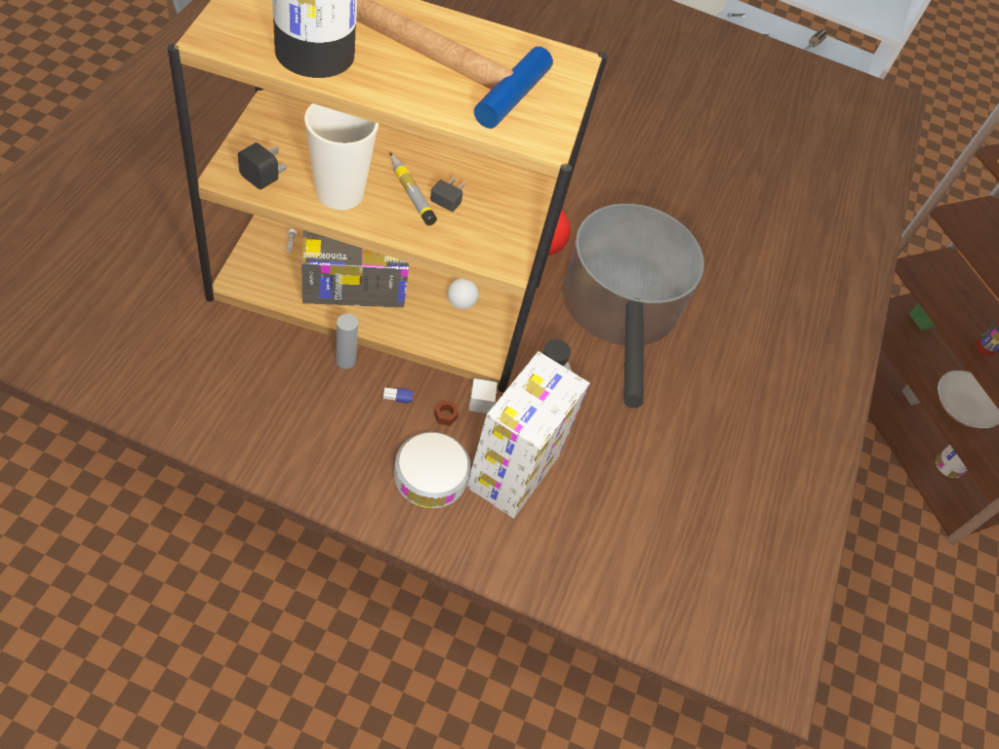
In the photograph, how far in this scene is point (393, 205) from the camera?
3.479ft

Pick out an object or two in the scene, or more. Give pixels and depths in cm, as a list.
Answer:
- can (431,469): 106.0 cm

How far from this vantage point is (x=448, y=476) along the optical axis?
3.474ft

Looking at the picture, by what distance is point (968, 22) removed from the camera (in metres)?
3.33

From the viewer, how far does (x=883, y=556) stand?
2.04m

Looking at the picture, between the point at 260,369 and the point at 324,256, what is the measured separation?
6.17 inches

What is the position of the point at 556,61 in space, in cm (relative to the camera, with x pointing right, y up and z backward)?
(5.8, 31.9, -96.3)

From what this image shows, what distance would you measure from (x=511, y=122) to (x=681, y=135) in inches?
27.15

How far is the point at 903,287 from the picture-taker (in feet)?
8.27

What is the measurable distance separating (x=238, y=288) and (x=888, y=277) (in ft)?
3.05

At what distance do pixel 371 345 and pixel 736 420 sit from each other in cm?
47.3

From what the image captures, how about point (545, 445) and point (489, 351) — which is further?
point (489, 351)

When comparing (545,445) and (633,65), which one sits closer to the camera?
(545,445)

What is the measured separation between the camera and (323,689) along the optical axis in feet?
5.57

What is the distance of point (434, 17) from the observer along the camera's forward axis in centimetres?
97.3

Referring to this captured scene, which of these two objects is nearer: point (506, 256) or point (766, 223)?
point (506, 256)

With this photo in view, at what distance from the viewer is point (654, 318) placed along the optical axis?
1.20 m

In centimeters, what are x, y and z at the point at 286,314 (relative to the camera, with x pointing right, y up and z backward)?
(-26.5, 7.4, -117.3)
